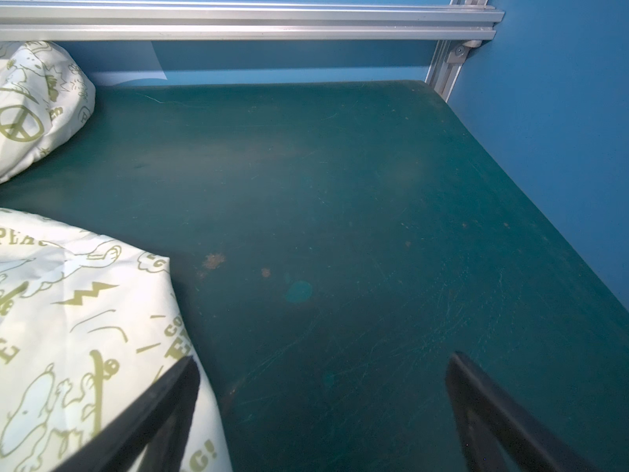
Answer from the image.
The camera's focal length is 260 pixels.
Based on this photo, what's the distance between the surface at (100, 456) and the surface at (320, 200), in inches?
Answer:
I get 8.1 in.
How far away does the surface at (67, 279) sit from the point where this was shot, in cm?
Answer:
I'd say 16.8 cm.
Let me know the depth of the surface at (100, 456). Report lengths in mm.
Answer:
Close to 62 mm.
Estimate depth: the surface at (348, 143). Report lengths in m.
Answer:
It's roughly 0.300 m from the lens.
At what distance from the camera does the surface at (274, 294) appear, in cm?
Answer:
Around 19.1 cm.
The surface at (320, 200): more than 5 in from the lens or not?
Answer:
Yes
